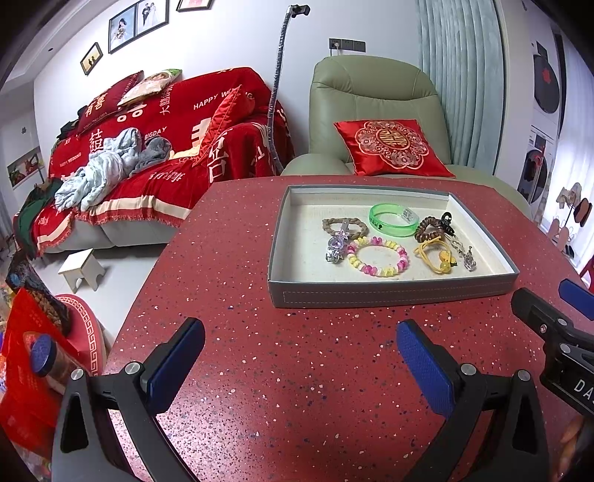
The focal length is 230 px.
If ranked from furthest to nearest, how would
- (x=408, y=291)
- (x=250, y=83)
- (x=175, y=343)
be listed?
(x=250, y=83)
(x=408, y=291)
(x=175, y=343)

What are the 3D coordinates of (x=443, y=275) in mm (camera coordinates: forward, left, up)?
(230, -169, -25)

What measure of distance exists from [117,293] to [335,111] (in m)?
1.487

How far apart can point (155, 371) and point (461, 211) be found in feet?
1.368

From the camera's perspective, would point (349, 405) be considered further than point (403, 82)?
No

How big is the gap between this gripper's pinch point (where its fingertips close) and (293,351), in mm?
67

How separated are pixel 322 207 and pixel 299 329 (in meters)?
0.223

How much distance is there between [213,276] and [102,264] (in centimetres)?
152.0

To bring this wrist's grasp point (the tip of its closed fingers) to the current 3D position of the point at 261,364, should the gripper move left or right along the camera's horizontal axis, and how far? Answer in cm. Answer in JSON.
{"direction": "left", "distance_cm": 3.1}

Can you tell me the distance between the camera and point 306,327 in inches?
7.77

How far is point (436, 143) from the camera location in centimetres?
95.6

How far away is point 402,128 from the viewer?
0.819 m

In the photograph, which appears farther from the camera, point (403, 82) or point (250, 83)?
point (250, 83)

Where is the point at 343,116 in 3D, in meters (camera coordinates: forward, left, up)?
(0.952, -0.215, 0.665)

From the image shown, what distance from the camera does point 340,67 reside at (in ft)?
2.898

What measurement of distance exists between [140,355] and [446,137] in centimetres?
147.0

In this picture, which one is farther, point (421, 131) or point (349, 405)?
point (421, 131)

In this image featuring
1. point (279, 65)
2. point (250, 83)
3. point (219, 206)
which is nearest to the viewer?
point (219, 206)

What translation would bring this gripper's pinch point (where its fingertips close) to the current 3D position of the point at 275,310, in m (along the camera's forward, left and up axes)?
(0.082, 0.022, -0.020)

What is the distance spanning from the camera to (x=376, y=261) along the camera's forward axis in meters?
0.255

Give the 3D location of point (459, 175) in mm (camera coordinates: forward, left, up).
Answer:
(741, -666, 326)

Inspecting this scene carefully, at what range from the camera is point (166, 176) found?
85.1 centimetres

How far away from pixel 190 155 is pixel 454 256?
51.88 inches

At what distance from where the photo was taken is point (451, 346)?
0.164 meters

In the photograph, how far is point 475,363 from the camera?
0.474 ft

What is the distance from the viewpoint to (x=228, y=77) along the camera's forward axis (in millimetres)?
1054

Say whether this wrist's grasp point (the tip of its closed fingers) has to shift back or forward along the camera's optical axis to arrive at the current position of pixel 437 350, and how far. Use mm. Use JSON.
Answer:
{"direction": "back", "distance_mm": 54}
